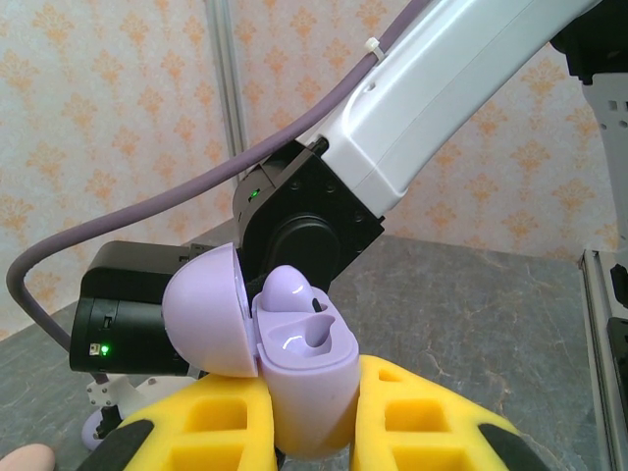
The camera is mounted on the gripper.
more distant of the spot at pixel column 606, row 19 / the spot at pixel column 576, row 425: The spot at pixel column 576, row 425.
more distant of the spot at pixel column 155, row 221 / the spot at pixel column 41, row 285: The spot at pixel column 155, row 221.
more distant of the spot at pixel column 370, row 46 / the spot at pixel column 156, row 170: The spot at pixel column 156, row 170.
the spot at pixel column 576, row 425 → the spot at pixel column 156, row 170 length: 0.752 m.
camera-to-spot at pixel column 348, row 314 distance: 0.540 m.
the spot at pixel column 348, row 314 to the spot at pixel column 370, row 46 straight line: 0.401 m.
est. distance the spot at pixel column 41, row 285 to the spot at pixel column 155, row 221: 0.233 m.
